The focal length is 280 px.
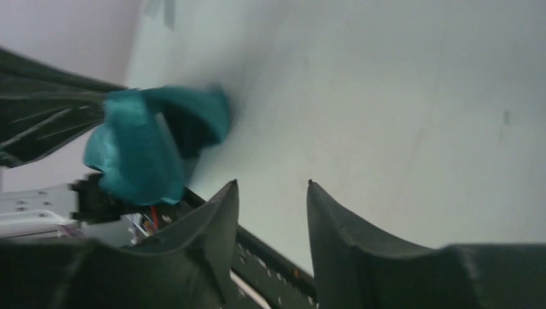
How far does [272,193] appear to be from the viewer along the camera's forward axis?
16.32 inches

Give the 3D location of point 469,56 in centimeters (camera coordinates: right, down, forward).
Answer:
(19.9, -10.1, 28.2)

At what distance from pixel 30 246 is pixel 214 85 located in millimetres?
504

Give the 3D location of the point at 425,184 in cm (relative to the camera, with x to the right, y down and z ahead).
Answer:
(16.1, 3.2, 29.7)

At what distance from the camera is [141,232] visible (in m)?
0.617

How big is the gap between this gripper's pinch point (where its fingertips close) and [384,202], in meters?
0.217

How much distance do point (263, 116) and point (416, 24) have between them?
23.6 centimetres

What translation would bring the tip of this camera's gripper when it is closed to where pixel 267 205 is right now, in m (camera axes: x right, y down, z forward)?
(-0.010, 0.059, 0.269)

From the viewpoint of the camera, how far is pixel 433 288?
0.035m

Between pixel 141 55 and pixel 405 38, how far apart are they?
0.609m

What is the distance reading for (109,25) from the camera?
686 mm

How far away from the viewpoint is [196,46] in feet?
1.807

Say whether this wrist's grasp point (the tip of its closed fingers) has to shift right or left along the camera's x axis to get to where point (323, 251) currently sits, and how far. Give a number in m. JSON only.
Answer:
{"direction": "right", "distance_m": 0.017}

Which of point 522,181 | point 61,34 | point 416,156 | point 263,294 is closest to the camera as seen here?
point 522,181

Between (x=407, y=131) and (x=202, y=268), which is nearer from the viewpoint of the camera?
(x=202, y=268)

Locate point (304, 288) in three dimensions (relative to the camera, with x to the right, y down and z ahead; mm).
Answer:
(40, 179, 372)

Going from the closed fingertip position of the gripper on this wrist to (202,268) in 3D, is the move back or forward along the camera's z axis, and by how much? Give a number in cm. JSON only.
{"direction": "back", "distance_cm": 8.3}

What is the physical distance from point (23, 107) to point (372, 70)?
13.06 inches

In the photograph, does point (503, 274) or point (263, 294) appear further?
point (263, 294)

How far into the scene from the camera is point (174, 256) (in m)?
0.052

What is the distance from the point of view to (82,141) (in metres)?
0.743

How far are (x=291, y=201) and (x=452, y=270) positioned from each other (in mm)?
366

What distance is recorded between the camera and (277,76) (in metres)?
0.426

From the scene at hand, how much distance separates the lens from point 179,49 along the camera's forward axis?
0.586 meters

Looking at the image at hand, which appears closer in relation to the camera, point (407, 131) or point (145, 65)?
point (407, 131)

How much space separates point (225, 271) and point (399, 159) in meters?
0.270

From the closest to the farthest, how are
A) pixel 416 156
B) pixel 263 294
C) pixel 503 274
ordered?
pixel 503 274
pixel 416 156
pixel 263 294
